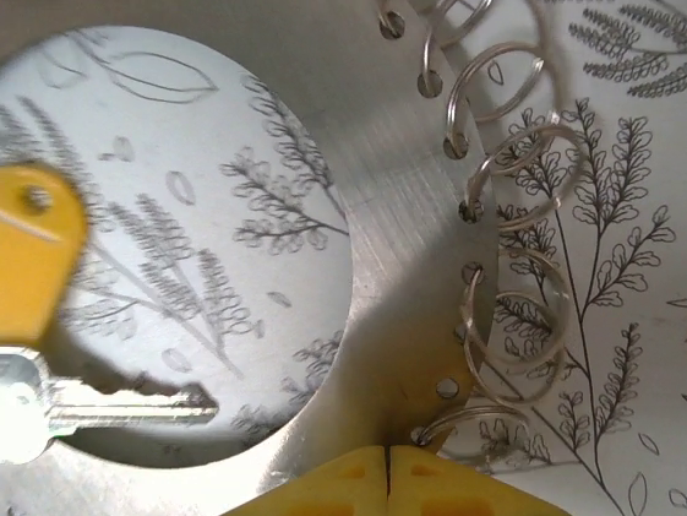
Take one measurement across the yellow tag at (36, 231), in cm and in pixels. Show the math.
Real size ≈ 3.7 cm
Opposite edges: (36, 168), (36, 346)
Size in pixels = 346 - 168 = 178 px
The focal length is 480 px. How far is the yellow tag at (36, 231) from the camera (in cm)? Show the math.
Distance = focal length × real size / size in pixels = 480 × 3.7 / 178 = 10.0 cm
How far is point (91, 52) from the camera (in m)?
0.089
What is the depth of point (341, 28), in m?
0.086
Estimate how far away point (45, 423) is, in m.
0.105
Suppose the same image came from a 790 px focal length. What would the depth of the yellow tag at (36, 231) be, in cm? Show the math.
Distance = focal length × real size / size in pixels = 790 × 3.7 / 178 = 16.4 cm
